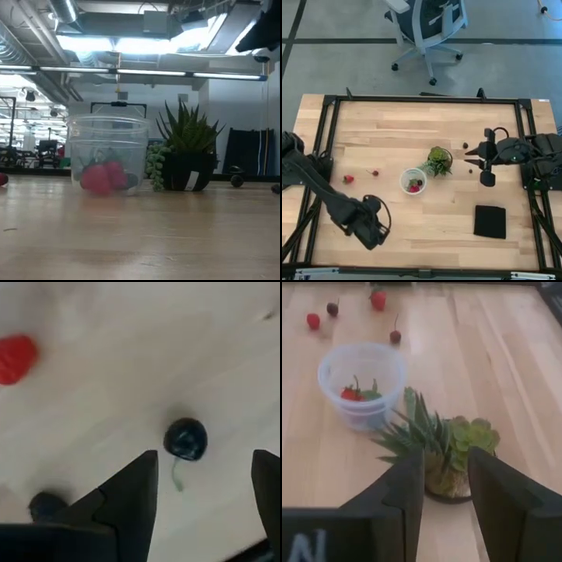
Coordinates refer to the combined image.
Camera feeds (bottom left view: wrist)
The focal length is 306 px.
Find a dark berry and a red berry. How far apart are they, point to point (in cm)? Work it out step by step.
Dark berry: pixel (186, 439), depth ≈ 18.3 cm
Red berry: pixel (7, 358), depth ≈ 16.2 cm
Difference across the image ≈ 10.6 cm
Depth difference = 18.3 - 16.2 = 2.1 cm
Total distance = √(difference across the image² + depth difference²) = √(10.6² + 2.1²) = 10.8 cm
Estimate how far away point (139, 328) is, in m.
0.17
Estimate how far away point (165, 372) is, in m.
0.18
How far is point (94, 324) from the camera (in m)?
0.17
